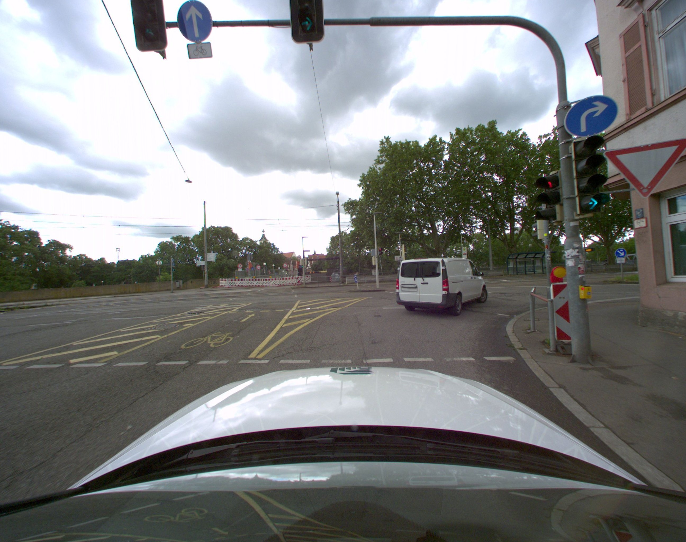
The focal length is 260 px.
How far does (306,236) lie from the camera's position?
2707cm

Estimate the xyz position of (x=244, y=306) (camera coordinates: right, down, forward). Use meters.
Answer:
(-4.79, 1.70, 11.93)

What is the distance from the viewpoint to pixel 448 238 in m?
35.3

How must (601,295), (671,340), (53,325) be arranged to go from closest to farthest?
(671,340) < (53,325) < (601,295)

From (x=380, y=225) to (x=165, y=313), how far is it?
861 inches

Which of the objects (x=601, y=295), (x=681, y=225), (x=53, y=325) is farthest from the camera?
(x=601, y=295)

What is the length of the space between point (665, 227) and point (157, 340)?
11.2m

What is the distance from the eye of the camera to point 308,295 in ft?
52.9

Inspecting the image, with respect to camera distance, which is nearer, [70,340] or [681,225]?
[681,225]

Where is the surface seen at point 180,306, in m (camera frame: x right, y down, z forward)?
(-8.87, 1.94, 13.58)

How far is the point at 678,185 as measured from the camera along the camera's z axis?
15.7 feet

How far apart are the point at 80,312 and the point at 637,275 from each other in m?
21.9

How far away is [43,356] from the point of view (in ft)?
16.5

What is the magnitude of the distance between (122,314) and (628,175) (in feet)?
53.2

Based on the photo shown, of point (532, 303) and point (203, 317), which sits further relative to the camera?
point (203, 317)

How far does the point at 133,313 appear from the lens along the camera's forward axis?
11.4 metres

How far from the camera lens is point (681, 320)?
4.81 m

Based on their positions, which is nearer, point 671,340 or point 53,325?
point 671,340

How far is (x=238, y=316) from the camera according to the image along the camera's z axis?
907 centimetres

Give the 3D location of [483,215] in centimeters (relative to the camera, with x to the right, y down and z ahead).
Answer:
(1949, -764, 3687)

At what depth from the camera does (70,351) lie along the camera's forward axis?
523 cm

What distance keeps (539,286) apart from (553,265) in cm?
2734

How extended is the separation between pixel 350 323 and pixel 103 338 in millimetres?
6152
